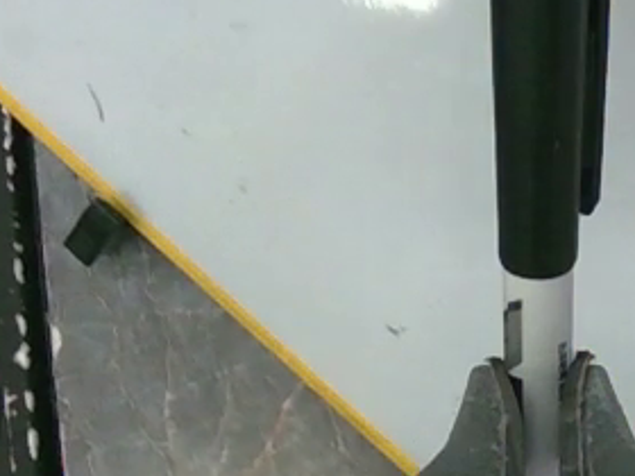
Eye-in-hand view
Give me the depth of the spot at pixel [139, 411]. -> Its depth is about 40.6 cm.
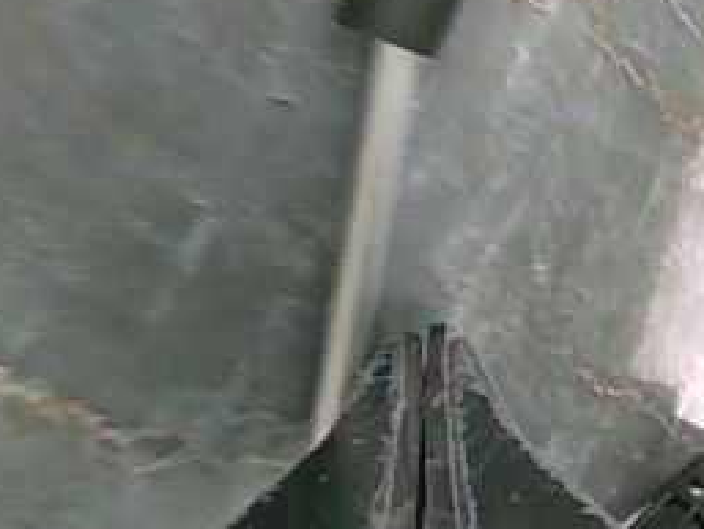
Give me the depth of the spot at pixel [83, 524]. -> Its depth is about 12.0 cm.
